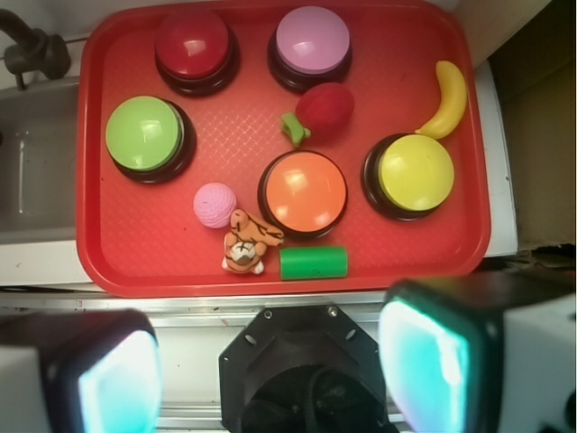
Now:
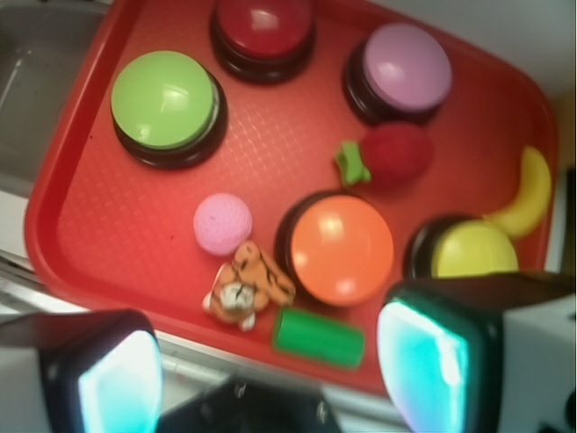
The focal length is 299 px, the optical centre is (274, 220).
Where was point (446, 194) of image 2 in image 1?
[380, 124]
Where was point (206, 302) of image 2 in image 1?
[224, 264]
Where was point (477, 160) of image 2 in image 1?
[397, 88]
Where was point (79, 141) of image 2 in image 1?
[95, 184]
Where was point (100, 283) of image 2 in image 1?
[146, 278]
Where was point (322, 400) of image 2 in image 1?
[330, 305]
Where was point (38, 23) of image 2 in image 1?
[27, 109]
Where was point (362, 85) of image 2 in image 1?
[283, 66]
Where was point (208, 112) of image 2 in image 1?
[177, 130]
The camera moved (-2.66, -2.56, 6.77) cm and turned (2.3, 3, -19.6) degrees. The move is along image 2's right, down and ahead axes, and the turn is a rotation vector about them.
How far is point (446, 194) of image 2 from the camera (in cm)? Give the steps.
Same point in image 1: (380, 124)
Lens distortion: small
With the camera's turn undone = (380, 124) rotated by (-2.3, -3, 19.6) degrees = (385, 176)
Disparity in x = 385 - 446 = -61 px
Pixels from centre = 385 - 274 = 111 px
Depth = (focal length * move right - pixels from centre * move ahead) / disparity = (299 * (-2.66) - 111 * 6.77) / (-61) = (-795.34 - 751.47) / (-61) = -1546.81 / (-61) = 25.4 cm
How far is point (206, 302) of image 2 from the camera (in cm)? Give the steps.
Same point in image 1: (224, 264)
Lens distortion: small
With the camera's turn undone = (224, 264) rotated by (-2.3, -3, 19.6) degrees = (194, 254)
Disparity in y = 254 - 302 = -48 px
Pixels from centre = 254 - 220 = 34 px
Depth = (focal length * move down - pixels from centre * move ahead) / disparity = (299 * (-2.56) - 34 * 6.77) / (-48) = (-765.44 - 230.18) / (-48) = -995.62 / (-48) = 20.7 cm
